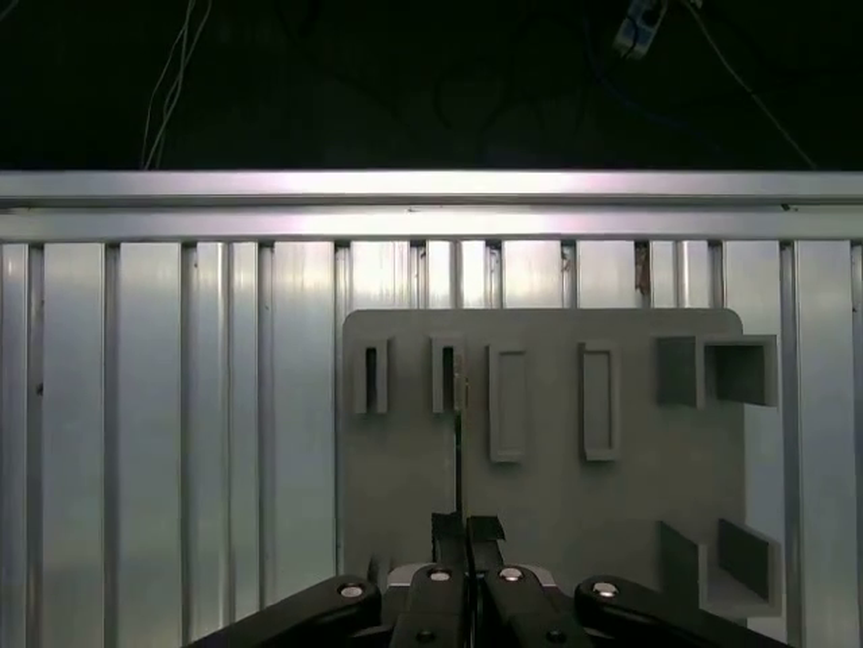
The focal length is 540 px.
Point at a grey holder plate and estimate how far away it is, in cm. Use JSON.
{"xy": [607, 513], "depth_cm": 27.2}
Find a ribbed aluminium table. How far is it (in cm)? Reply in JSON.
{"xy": [163, 407], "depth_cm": 27.4}
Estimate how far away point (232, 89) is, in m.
1.122
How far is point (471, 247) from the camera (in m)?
0.283
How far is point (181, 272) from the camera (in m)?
0.278
